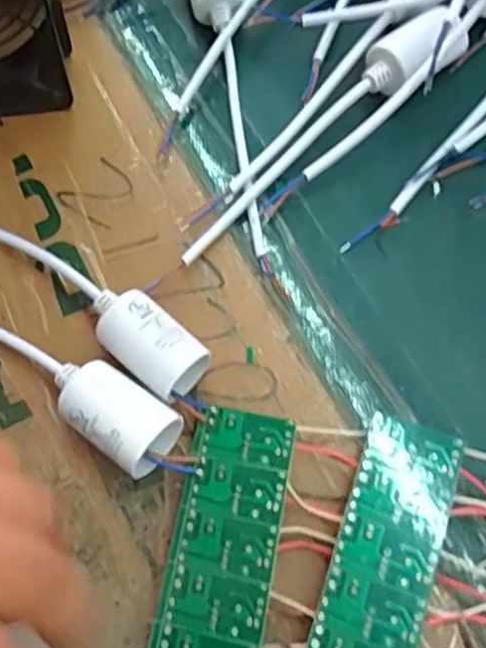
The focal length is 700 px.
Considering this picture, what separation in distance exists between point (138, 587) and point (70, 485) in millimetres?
48

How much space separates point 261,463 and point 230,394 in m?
0.037

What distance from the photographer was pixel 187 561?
0.857 ft

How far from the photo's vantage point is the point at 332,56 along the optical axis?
36.1cm

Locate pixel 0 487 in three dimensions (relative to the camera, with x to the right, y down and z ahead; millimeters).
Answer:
(-73, 49, 204)

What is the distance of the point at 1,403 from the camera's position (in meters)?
0.293

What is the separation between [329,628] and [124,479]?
0.094 meters

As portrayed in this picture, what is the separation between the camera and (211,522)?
26.6 cm

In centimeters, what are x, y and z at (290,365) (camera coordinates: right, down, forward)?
(2.0, 1.8, 30.4)

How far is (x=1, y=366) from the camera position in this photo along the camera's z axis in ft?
0.980

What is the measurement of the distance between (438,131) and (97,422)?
0.220 m

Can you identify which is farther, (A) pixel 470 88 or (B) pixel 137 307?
(A) pixel 470 88

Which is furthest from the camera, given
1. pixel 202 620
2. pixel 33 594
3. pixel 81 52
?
pixel 81 52

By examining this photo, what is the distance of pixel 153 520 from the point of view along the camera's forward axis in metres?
0.278

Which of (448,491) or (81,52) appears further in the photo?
(81,52)

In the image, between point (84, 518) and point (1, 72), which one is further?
point (1, 72)

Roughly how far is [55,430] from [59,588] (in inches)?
4.00

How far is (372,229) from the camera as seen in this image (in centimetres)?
33.1

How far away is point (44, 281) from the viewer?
0.311 m

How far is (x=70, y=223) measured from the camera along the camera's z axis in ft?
1.065

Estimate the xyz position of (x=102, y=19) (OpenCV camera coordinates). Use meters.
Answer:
(-0.079, -0.171, 0.379)

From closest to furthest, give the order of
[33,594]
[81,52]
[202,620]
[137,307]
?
[33,594] → [202,620] → [137,307] → [81,52]

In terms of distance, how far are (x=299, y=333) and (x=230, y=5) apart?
0.179 m
